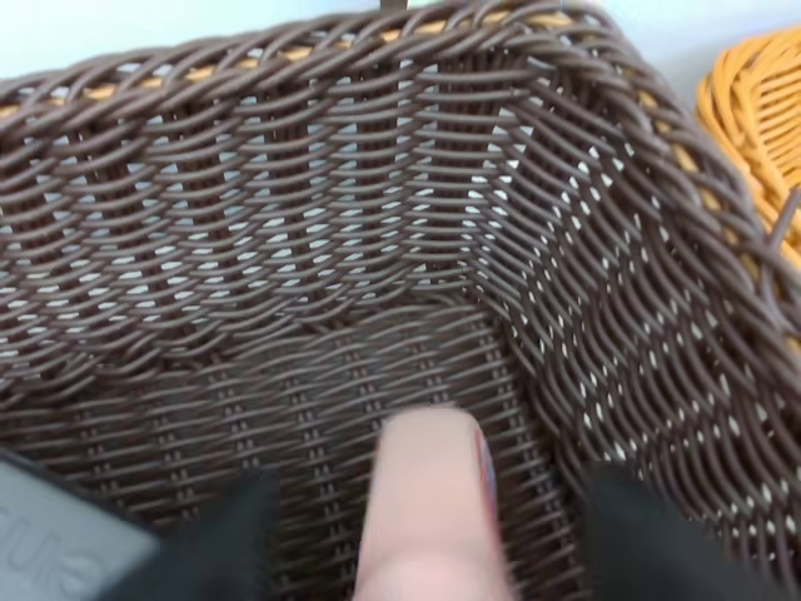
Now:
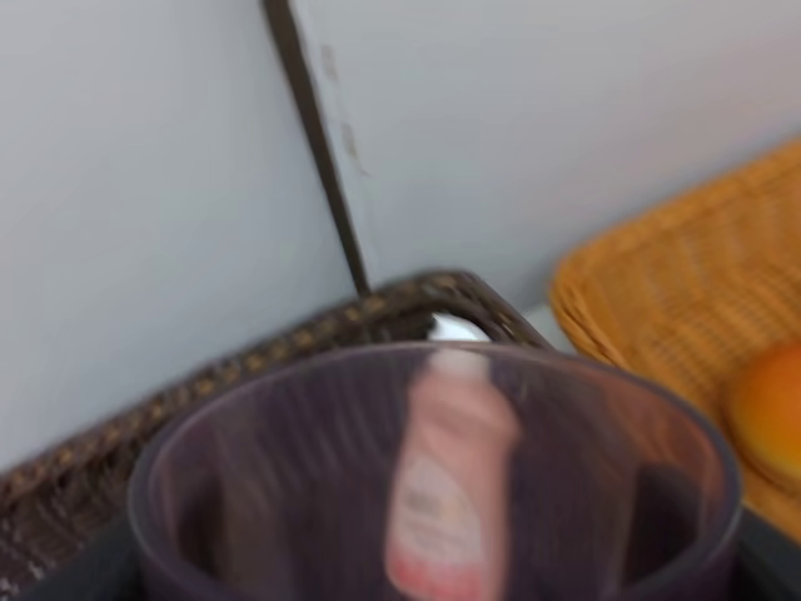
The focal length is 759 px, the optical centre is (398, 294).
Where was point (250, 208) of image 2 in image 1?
out of view
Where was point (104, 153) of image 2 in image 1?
out of view
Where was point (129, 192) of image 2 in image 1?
out of view
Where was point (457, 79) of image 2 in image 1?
out of view
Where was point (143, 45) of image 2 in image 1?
out of view
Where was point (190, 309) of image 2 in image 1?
out of view
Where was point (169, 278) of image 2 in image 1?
out of view
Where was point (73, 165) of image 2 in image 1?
out of view
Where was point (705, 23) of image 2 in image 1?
out of view
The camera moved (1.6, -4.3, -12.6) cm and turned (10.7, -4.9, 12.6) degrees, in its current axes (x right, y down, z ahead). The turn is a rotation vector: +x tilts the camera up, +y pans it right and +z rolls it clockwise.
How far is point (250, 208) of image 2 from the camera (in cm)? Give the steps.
Same point in image 1: out of view, so can't triangulate
Depth by eye ≈ 36.8 cm
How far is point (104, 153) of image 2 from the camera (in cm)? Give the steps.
Same point in image 1: out of view, so can't triangulate
Depth by eye ≈ 31.3 cm
